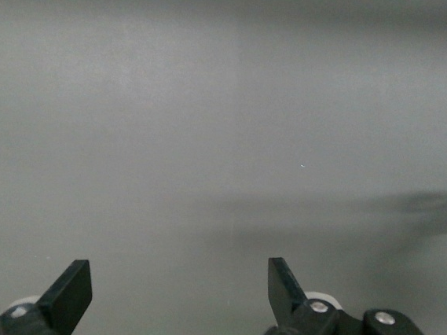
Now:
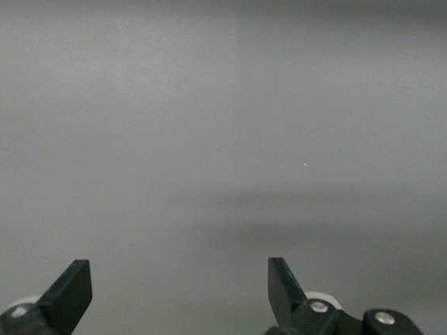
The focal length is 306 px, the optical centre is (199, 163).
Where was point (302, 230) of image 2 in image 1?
[299, 230]
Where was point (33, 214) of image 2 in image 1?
[37, 211]
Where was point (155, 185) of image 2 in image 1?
[156, 185]
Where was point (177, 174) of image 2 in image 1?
[178, 174]
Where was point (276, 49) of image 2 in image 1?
[276, 54]
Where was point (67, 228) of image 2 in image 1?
[70, 225]
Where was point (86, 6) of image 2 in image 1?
[93, 10]
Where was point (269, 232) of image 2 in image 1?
[267, 231]
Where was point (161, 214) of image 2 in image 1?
[162, 212]
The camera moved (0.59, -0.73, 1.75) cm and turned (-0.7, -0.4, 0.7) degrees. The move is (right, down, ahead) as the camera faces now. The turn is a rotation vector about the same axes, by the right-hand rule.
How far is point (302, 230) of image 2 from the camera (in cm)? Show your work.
In image 1: (299, 230)
Lens distortion: small
Corrected for the turn = (299, 230) rotated by (0.7, 0.4, -0.7) degrees = (302, 225)
Parallax in y = 225 − 230 = -5 px, too small to triangulate
Depth by eye ≈ 60.5 cm
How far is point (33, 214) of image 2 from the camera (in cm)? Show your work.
In image 1: (37, 211)
Lens distortion: small
Corrected for the turn = (37, 211) rotated by (0.7, 0.4, -0.7) degrees = (41, 209)
Parallax in x = 41 − 33 = 8 px, too small to triangulate
Depth by eye ≈ 59.7 cm
